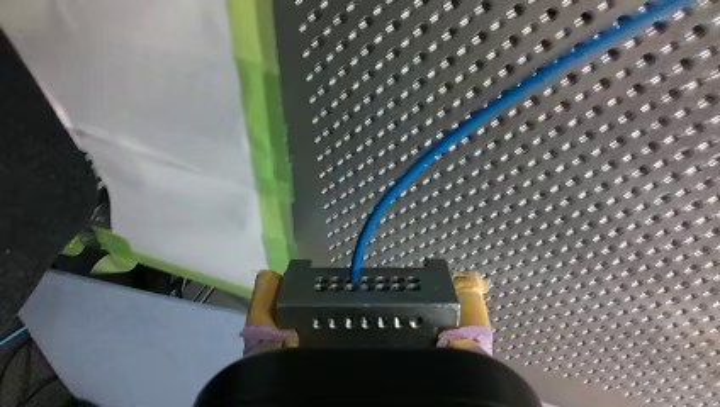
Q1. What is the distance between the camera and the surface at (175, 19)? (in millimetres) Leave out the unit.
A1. 426

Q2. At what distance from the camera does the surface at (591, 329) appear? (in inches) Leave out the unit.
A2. 18.8

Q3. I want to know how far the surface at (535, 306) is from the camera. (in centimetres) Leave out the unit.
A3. 48.6

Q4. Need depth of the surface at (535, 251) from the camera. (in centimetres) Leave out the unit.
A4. 44.1

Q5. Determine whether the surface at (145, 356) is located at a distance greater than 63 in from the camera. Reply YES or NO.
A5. NO.

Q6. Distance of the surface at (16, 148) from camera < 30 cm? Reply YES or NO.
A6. NO.

